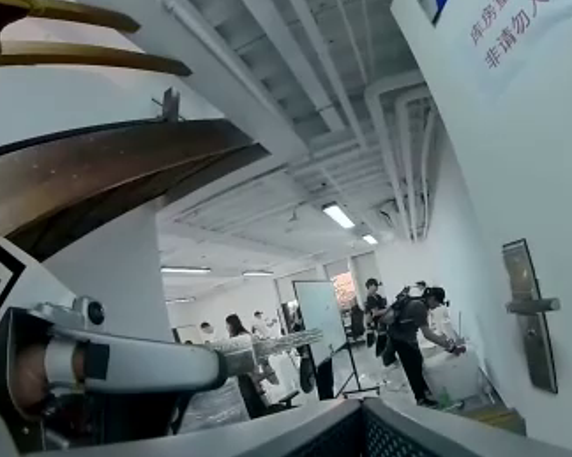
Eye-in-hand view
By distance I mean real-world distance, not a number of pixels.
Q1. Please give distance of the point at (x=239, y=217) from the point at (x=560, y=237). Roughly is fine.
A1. about 3.51 meters

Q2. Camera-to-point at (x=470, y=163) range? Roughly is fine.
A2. about 0.53 meters

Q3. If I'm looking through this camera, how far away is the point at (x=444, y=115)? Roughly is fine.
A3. about 0.61 meters

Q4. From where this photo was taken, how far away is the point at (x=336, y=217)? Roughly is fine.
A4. about 3.66 meters

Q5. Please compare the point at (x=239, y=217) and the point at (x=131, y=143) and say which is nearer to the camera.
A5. the point at (x=131, y=143)

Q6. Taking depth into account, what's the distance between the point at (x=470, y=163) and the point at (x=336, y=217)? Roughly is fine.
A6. about 3.14 meters

